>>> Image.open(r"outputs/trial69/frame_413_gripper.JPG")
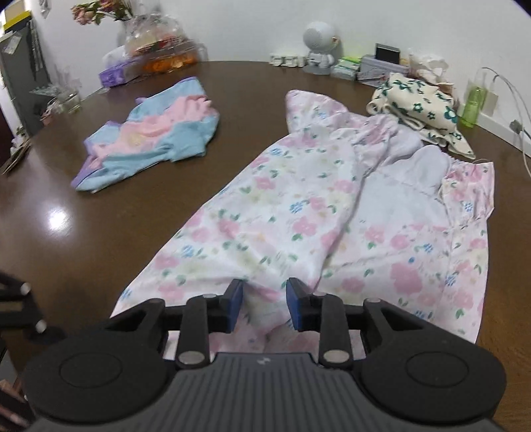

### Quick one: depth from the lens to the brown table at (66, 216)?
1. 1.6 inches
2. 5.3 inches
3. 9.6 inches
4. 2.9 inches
3. 9.6 inches

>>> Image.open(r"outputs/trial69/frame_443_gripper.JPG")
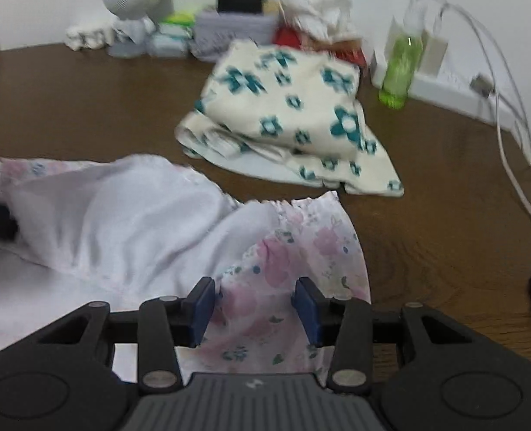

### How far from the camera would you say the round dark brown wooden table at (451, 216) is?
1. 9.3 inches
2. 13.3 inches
1. 9.3 inches

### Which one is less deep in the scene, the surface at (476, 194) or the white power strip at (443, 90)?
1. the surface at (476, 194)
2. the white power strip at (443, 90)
1. the surface at (476, 194)

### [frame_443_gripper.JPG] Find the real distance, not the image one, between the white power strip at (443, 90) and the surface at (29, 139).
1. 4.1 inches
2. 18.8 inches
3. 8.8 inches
2. 18.8 inches

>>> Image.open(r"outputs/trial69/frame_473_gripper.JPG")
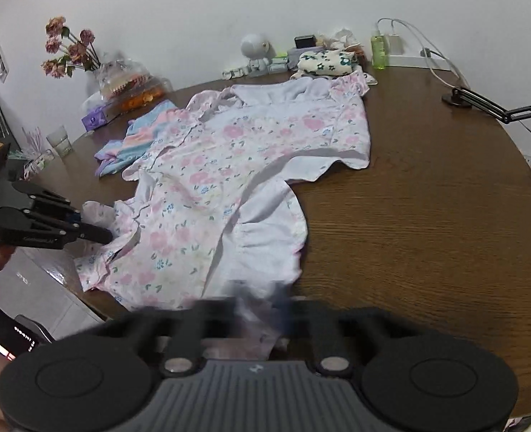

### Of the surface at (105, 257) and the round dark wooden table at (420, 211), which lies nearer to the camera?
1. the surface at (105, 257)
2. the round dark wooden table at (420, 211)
2. the round dark wooden table at (420, 211)

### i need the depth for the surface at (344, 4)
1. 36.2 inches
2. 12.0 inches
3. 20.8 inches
3. 20.8 inches

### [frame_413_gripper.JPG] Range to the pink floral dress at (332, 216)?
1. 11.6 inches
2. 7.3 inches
2. 7.3 inches

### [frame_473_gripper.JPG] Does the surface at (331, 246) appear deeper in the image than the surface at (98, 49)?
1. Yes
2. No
2. No

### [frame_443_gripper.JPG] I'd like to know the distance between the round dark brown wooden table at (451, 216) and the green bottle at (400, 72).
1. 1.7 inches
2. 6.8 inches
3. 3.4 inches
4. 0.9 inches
2. 6.8 inches

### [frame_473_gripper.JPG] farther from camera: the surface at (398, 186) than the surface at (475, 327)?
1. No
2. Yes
2. Yes

